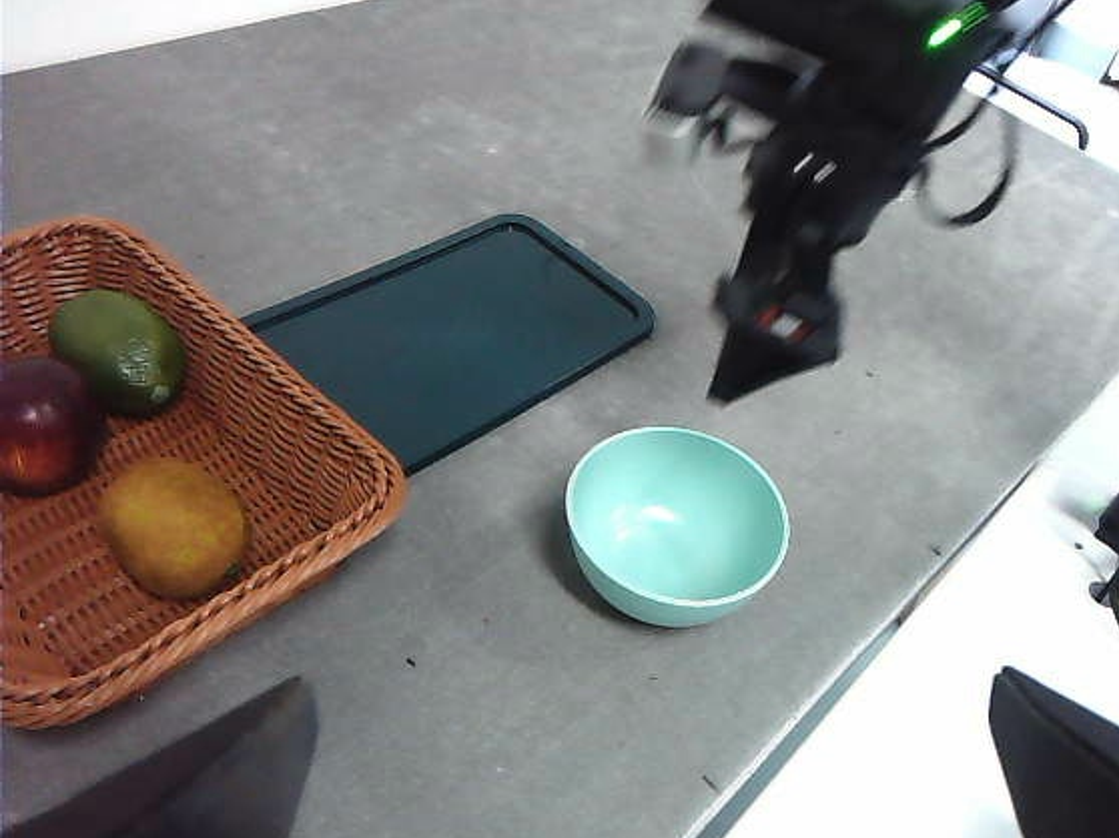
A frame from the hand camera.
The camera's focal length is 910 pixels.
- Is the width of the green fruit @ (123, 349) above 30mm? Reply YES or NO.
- YES
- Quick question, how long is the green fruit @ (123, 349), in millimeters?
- about 74mm
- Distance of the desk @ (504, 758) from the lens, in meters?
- about 0.431m
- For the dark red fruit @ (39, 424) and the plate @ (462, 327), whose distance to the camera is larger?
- the plate
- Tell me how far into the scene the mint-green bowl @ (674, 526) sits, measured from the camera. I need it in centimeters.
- about 53.5cm
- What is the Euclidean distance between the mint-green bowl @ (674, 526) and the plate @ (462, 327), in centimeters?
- about 21.3cm
